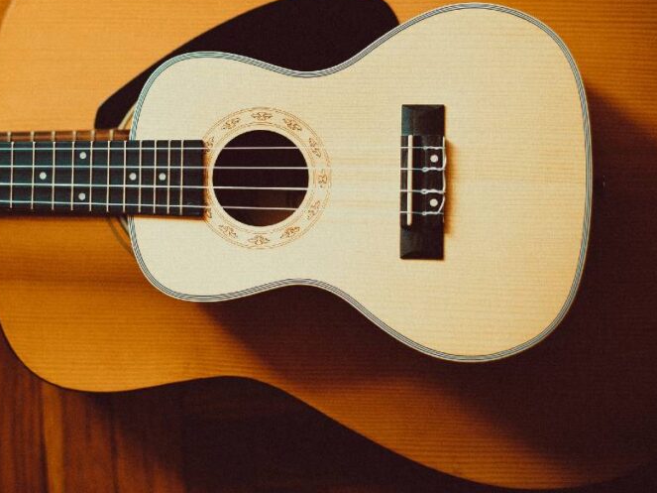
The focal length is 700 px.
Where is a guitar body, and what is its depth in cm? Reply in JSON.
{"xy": [319, 334], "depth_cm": 47.4}
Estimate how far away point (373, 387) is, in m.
0.47
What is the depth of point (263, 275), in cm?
43.4
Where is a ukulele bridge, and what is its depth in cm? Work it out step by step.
Position in the image: (422, 183)
Edge pixels: (422, 257), (424, 105)
Size in pixels = √((424 − 422)² + (257 − 105)²) = 152 px
Physical size ≈ 9.2 cm
Depth = focal length × physical size ÷ size in pixels = 700 × 9.2 ÷ 152 = 42.4 cm
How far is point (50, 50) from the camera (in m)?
0.50
